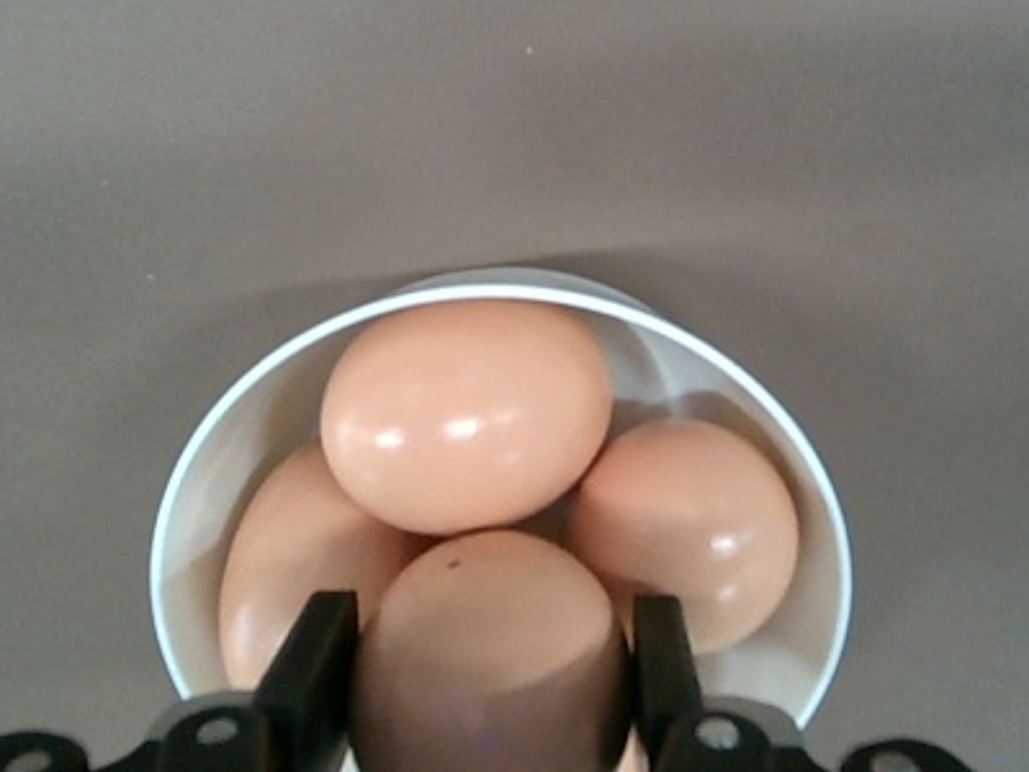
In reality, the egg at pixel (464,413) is 5 cm wide.
